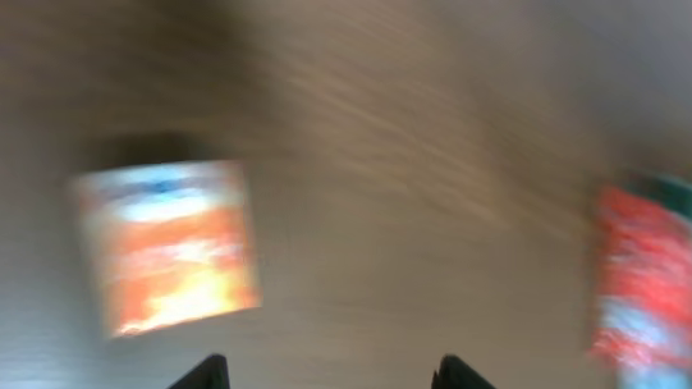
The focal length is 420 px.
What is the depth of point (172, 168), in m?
0.194
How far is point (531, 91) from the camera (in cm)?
37.2
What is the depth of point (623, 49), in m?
0.453
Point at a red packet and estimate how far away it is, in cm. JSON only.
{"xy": [161, 210], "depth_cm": 19.0}
